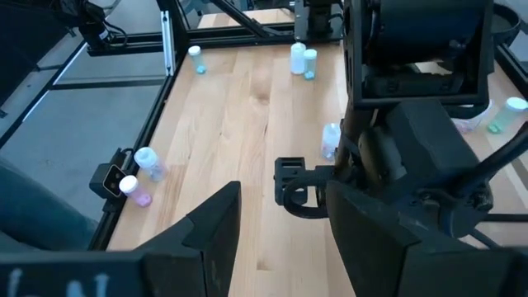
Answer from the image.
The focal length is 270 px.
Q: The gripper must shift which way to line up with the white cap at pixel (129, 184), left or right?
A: In the photo, the white cap at pixel (129, 184) is found to the left of the gripper.
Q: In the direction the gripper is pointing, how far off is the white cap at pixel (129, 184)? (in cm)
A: Ignoring sideways offset, the white cap at pixel (129, 184) is ahead of the fingertips along the gripper's pointing direction by 26.0 cm.
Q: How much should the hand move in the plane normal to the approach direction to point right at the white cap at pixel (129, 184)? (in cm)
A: Aligning the claw with the white cap at pixel (129, 184) in the gripper's frame takes 21.7 cm left and 14.0 cm down.
